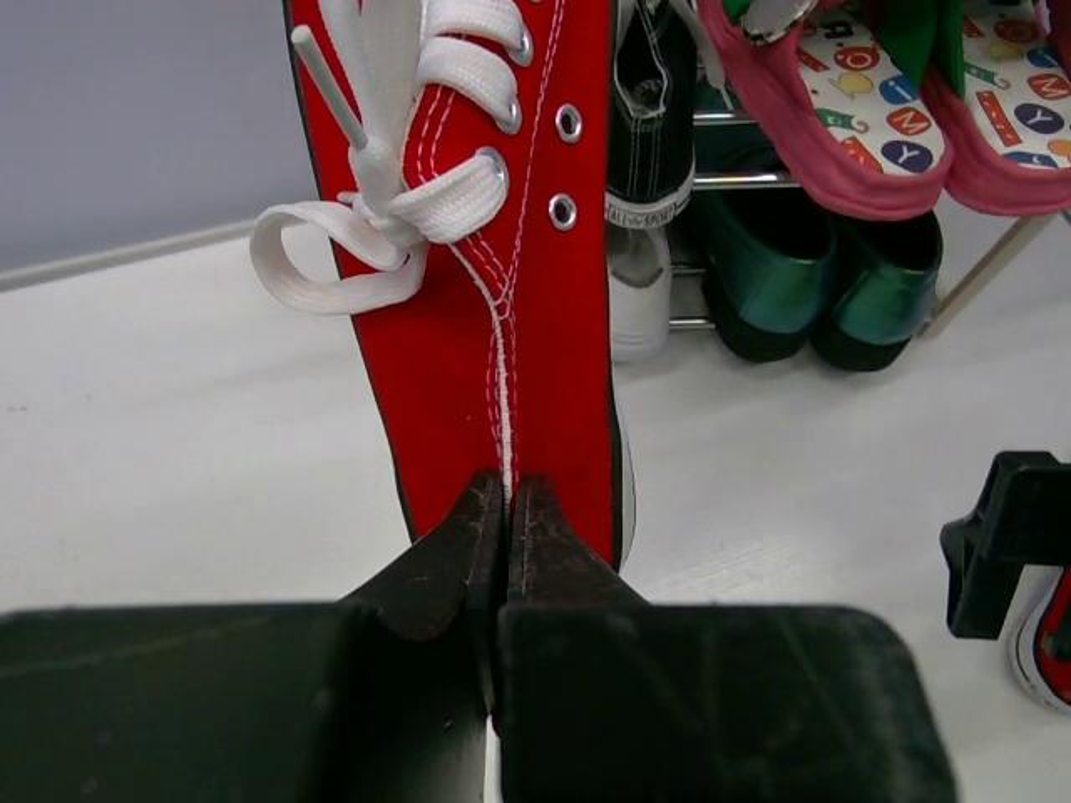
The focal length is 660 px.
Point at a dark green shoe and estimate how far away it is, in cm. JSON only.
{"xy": [891, 260], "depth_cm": 44.8}
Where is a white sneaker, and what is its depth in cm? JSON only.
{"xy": [638, 251], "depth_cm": 49.1}
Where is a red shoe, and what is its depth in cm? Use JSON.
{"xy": [481, 92], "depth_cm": 13.1}
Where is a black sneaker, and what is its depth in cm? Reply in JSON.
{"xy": [660, 32], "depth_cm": 36.8}
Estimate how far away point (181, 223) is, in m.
0.624
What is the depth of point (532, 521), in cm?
10.8
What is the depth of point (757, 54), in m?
0.397
